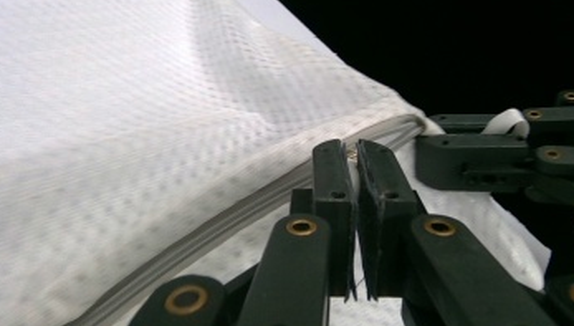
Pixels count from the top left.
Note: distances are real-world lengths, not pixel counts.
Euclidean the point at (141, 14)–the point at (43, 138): 12 centimeters
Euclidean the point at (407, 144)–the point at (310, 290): 13 centimeters
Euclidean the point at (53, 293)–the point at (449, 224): 10 centimeters
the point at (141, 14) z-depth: 23 centimeters
